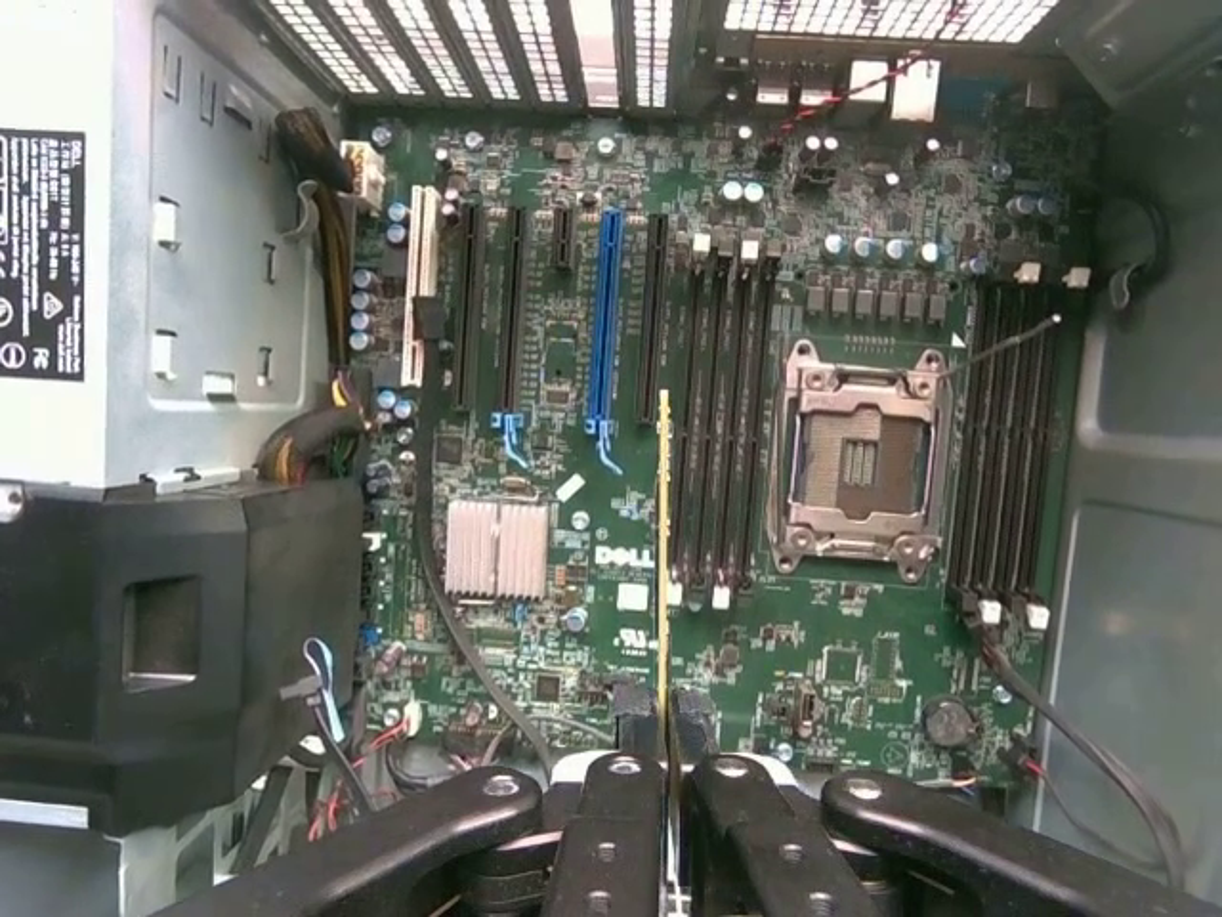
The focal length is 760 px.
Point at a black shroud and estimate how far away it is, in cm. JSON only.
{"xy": [172, 631], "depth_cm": 21.7}
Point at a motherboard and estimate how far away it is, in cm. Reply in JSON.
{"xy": [573, 631], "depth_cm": 33.7}
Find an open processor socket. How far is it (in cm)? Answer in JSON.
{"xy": [856, 461], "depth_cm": 32.9}
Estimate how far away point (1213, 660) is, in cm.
24.1
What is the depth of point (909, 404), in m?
0.324
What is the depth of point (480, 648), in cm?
34.6
